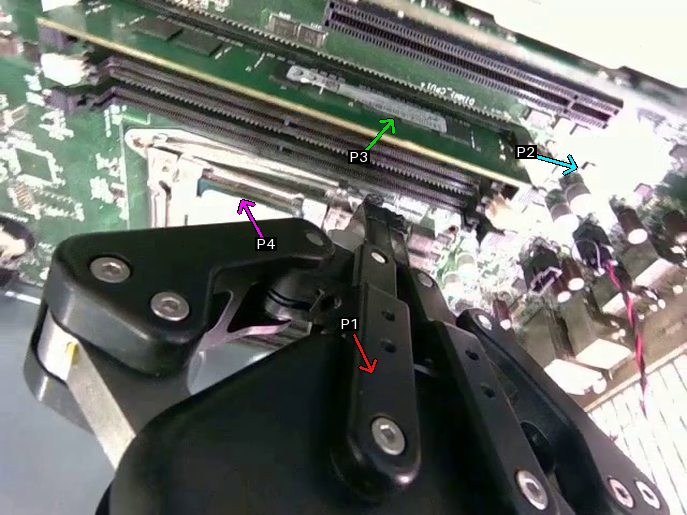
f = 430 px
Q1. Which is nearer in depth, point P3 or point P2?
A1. point P3

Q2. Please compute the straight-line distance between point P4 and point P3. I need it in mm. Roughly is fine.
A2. 72

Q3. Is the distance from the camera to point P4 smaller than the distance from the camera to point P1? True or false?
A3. false

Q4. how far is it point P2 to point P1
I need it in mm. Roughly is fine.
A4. 117

